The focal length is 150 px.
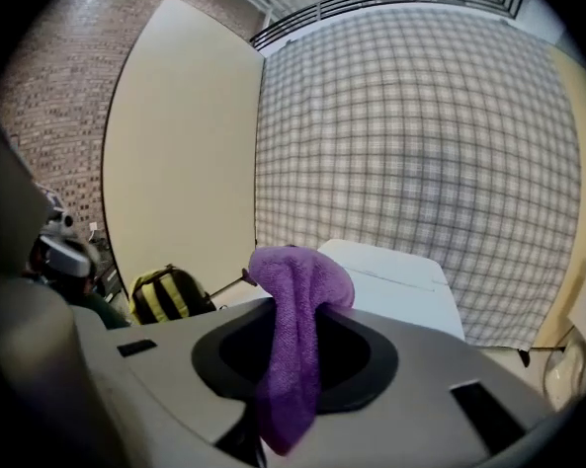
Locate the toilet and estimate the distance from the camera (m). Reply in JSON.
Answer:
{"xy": [401, 284], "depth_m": 0.303}

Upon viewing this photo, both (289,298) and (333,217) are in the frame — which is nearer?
(289,298)

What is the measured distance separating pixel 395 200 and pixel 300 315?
2.026ft

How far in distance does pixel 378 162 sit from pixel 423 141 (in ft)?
0.667

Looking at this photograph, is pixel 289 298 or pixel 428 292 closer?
pixel 289 298

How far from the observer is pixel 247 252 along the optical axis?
3.677 feet

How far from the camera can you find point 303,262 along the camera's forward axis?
0.346 ft

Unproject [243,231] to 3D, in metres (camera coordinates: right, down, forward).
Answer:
(-0.362, -0.017, 1.062)

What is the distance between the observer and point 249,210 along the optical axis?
1.069 m

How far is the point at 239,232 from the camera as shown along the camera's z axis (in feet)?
3.400

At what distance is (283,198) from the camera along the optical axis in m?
0.893

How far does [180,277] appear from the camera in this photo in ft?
1.544

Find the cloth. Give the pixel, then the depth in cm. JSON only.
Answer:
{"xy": [292, 342], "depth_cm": 8.8}

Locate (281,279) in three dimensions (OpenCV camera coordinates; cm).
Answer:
(-0.8, 3.2, 10.1)

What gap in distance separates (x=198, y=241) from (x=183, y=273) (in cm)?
36.8

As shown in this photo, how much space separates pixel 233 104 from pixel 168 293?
1118 mm

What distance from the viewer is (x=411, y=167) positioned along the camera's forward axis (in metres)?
0.448

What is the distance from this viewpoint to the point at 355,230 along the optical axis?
25.47 inches

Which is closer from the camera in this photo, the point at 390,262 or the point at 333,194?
the point at 390,262
